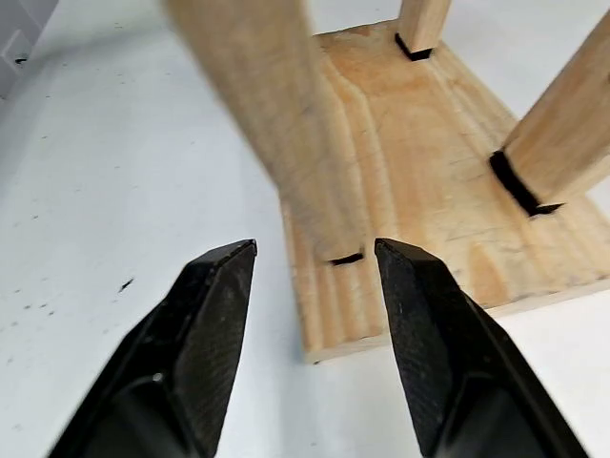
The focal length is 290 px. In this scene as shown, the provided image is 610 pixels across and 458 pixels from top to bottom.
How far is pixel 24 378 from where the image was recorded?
0.455 feet

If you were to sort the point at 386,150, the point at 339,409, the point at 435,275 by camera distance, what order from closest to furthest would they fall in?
the point at 435,275 → the point at 339,409 → the point at 386,150

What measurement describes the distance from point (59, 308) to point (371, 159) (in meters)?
0.20

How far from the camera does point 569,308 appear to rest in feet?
0.43

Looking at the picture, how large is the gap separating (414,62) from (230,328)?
0.785ft

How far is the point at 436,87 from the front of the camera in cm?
20.6

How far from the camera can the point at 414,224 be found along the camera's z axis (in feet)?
0.49

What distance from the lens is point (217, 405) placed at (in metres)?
0.07

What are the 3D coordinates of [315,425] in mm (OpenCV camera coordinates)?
(2, 79, 122)

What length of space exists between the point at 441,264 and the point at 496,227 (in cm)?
9.4

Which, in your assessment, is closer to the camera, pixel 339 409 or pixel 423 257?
pixel 423 257

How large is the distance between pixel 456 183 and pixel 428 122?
5.2 centimetres

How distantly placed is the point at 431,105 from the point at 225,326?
0.20 m

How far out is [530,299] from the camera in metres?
0.13

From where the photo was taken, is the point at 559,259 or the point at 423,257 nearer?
the point at 423,257

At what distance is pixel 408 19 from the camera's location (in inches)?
8.27

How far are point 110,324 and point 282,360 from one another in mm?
94

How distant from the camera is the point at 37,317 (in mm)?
156

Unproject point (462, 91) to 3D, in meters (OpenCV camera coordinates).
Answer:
(0.106, -0.102, 0.202)

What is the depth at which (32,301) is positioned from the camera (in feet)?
0.53

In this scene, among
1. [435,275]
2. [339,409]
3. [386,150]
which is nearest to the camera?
[435,275]

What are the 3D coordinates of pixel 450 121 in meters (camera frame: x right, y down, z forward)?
(0.089, -0.075, 0.186)

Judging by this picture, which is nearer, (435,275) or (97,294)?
(435,275)
